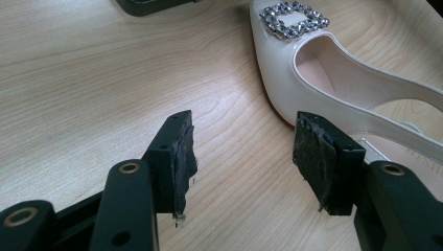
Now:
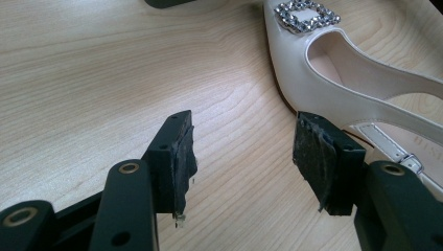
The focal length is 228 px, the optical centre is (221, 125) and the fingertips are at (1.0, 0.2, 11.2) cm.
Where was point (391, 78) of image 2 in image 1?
[382, 84]
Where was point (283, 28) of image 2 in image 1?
[270, 34]
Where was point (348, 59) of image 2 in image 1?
[338, 62]
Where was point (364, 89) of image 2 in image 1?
[355, 95]
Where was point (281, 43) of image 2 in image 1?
[268, 49]
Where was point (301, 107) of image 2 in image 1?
[290, 115]
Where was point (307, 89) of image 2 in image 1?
[296, 97]
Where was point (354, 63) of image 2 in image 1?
[345, 67]
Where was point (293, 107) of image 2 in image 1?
[282, 115]
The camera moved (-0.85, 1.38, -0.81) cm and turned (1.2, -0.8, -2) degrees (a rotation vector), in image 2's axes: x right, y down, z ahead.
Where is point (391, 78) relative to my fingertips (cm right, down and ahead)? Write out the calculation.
Match in image 1: (382, 84)
Lens distortion: small
With the camera's turn undone = (382, 84) rotated by (-1.2, 0.8, 2) degrees = (388, 94)
Shift in y = 94 − 78 = 16 px
Pixels from centre = 94 − 125 = -31 px
Depth = (focal length × move down − pixels from centre × move ahead) / shift = (228 × 1.38 − (-31) × (-0.81)) / 16 = (314.64 − 25.11) / 16 = 289.53 / 16 = 18.1 cm
Right of the camera = (x − centre x) × depth / focal length = (391 − 221) × 18.1 / 228 = 13.5 cm
Down from the camera = (y − centre y) × depth / focal length = (78 − 125) × 18.1 / 228 = -3.7 cm
From the fingertips = (right, down, depth) − fingertips = (13.5, -3.7, 18.1) − (1.0, 0.2, 11.2) = (12.5, -3.9, 6.9) cm
Would the fingertips close on that exact spot? no
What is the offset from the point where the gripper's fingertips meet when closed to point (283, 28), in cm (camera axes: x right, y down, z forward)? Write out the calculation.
Match in image 1: (270, 34)
Lens distortion: small
With the camera's turn undone = (270, 34) rotated by (-1.2, 0.8, 2) degrees = (276, 41)
Shift in y = 41 − 28 = 13 px
Pixels from centre = 41 − 125 = -84 px
Depth = (focal length × move down − pixels from centre × move ahead) / shift = (228 × 1.38 − (-84) × (-0.81)) / 13 = (314.64 − 68.04) / 13 = 246.6 / 13 = 19.0 cm
Right of the camera = (x − centre x) × depth / focal length = (283 − 221) × 19.0 / 228 = 5.2 cm
Down from the camera = (y − centre y) × depth / focal length = (28 − 125) × 19.0 / 228 = -8.1 cm
From the fingertips = (right, down, depth) − fingertips = (5.2, -8.1, 19.0) − (1.0, 0.2, 11.2) = (4.2, -8.3, 7.8) cm
Would the fingertips close on that exact spot? no
